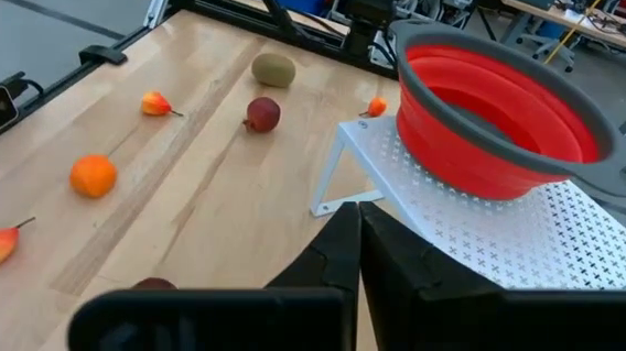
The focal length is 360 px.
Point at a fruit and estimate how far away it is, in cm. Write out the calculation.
Position in the image: (93, 174)
Edges: (93, 155), (93, 197)
Span in the image = 197 - 155 = 42 px
Actual span ≈ 4.3 cm
Depth = focal length · actual span / span in the image = 360 · 4.3 / 42 = 36.9 cm
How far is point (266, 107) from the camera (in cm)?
48.8
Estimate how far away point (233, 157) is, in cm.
45.9
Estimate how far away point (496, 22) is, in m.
3.852
